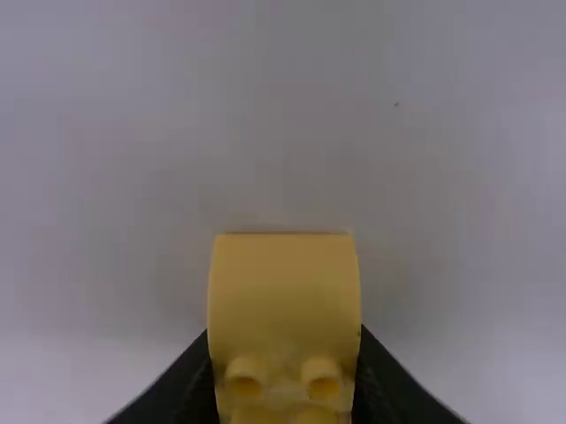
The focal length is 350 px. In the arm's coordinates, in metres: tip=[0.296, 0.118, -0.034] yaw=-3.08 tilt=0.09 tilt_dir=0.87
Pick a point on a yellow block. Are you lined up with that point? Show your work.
Yellow block: pixel (283, 297)
Spot straight below the gripper: (286, 343)
Gap right in the picture ≈ 0.001 m
Gap up in the picture ≈ 0.026 m
Picture right, in the arm's axes = (cos(yaw), sin(yaw)) = (cos(-3.08), sin(-3.08)) = (-0.998, -0.062)
Picture up, in the arm's axes = (-sin(yaw), cos(yaw)) = (0.062, -0.998)
Move = gap right · picture right + gap up · picture up = 0.001 · (-0.998, -0.062) + 0.026 · (0.062, -0.998) = (0.001, -0.026) m
New position = tip + move = (0.296, 0.118) + (0.001, -0.026) = (0.297, 0.092) m
Length of the move = √(0.001² + (-0.026)²) = 0.026 m
Lined up (within 0.02 m)? 0.026 ≥ 0.02, so no
